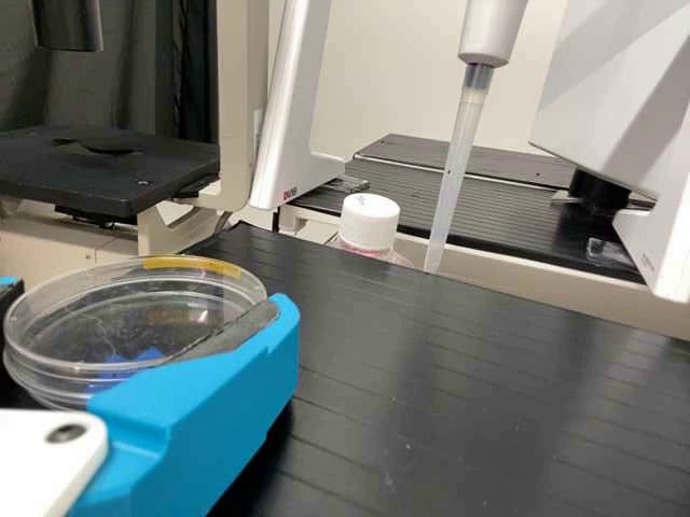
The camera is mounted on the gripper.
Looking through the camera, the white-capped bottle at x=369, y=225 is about 0.304 m away.
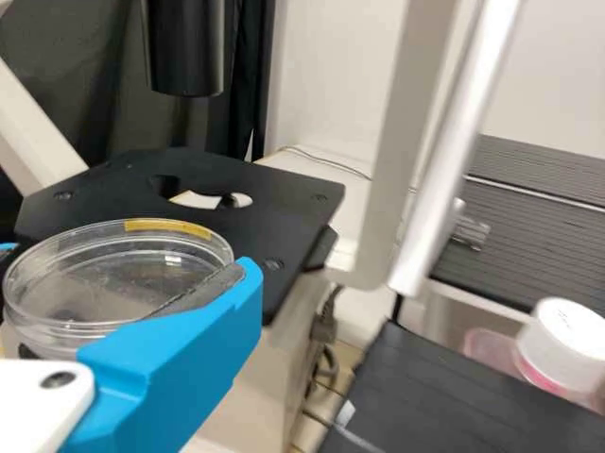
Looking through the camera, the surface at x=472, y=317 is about 0.272 m away.
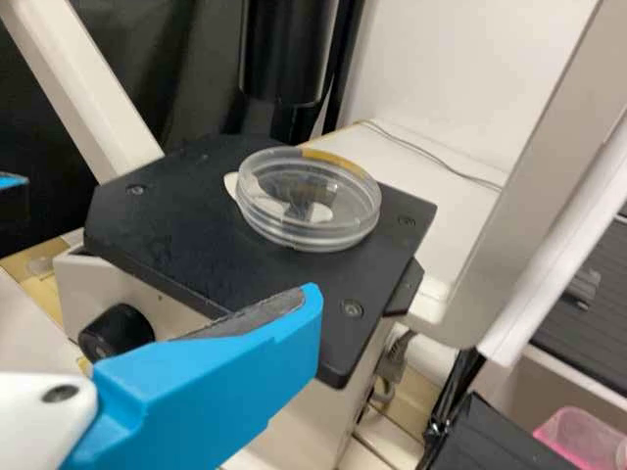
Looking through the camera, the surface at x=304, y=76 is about 0.227 m away.
